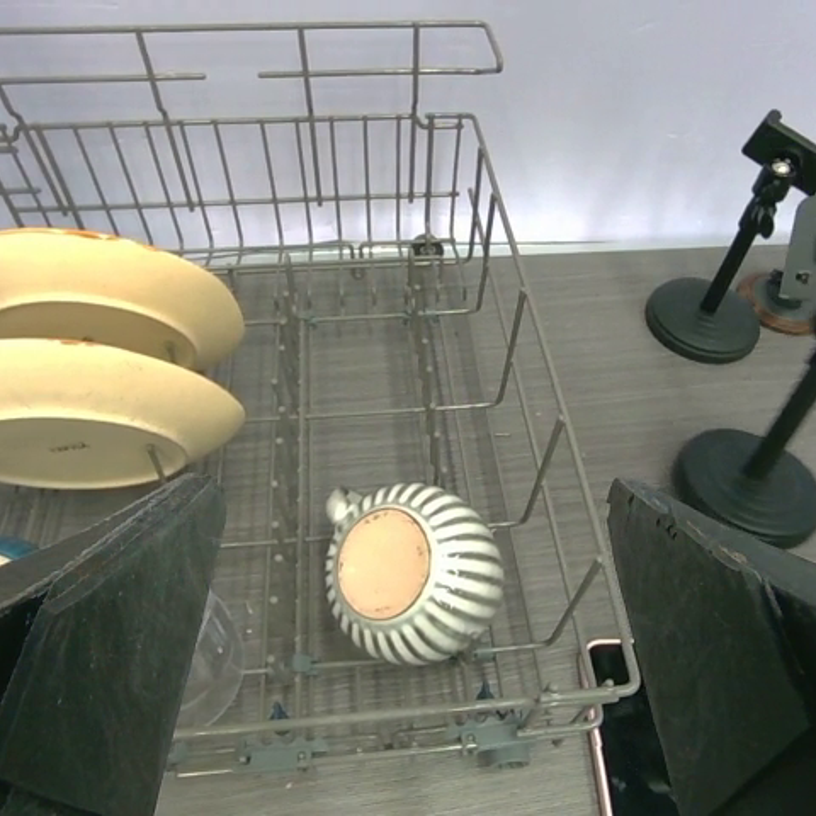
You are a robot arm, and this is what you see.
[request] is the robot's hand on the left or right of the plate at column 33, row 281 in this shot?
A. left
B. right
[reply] B
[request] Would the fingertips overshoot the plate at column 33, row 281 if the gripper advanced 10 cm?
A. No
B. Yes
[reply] A
